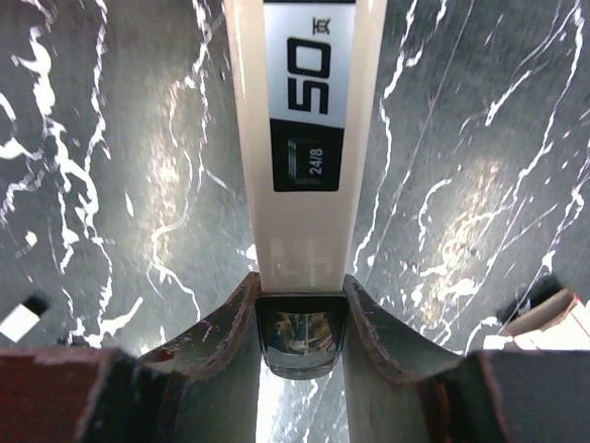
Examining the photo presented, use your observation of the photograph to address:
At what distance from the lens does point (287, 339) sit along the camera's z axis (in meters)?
0.119

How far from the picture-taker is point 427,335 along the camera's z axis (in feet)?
0.755

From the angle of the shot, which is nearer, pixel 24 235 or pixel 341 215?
pixel 341 215

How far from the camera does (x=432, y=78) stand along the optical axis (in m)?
0.177

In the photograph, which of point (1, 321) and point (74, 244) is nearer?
point (74, 244)

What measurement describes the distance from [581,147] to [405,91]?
0.091m

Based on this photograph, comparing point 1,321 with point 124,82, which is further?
point 1,321

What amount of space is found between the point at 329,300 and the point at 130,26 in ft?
0.482

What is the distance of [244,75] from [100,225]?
166 millimetres

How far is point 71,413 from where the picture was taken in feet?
0.102

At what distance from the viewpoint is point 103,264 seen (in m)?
0.219

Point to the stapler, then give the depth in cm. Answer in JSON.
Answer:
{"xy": [305, 138], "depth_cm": 8.3}

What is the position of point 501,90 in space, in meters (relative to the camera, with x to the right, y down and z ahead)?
(0.094, -0.060, 0.178)

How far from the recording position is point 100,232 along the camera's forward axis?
21.2 cm

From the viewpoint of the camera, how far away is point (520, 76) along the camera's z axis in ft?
0.575

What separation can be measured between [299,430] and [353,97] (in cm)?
24.9

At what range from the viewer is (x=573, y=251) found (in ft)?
0.677

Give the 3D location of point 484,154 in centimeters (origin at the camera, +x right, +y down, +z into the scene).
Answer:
(9.2, -3.3, 18.9)
